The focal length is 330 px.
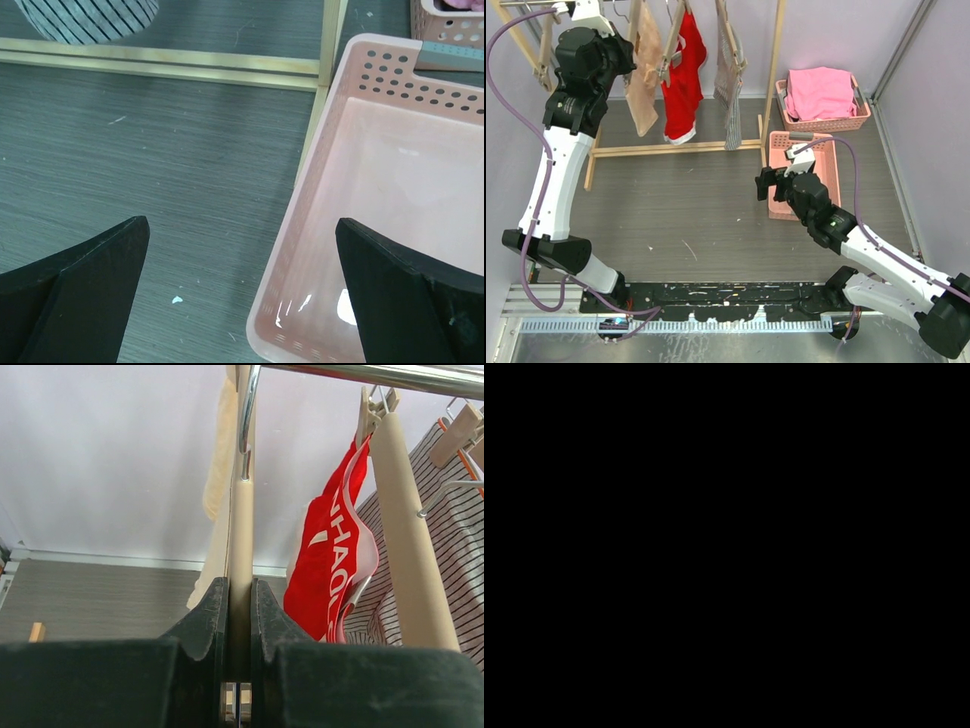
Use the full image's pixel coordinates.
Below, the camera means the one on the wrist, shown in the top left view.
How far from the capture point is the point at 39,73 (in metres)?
0.484

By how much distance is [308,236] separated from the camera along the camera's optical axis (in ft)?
1.065

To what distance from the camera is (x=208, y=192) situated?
0.364 metres

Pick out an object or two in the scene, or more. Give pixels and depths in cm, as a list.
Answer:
- empty pink basket (399,84): 33.4 cm

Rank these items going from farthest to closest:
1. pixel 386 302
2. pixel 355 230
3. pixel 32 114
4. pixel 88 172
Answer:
pixel 32 114, pixel 88 172, pixel 355 230, pixel 386 302

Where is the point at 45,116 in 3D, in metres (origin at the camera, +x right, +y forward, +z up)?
(-0.268, 0.449, 0.088)

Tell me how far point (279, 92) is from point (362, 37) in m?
0.118

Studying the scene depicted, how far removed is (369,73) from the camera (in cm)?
33.6

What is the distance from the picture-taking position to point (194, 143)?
393 mm

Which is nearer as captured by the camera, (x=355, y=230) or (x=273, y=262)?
(x=355, y=230)

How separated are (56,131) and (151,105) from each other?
13.3cm

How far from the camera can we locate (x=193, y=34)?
464 mm

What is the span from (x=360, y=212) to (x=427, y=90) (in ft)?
0.463

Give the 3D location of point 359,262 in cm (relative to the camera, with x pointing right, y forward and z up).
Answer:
(4.4, 12.0, -3.0)

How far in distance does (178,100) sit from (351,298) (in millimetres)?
351

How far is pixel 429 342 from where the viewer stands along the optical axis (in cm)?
7.5

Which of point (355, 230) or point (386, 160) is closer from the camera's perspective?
point (355, 230)

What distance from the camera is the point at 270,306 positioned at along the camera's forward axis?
0.272 meters
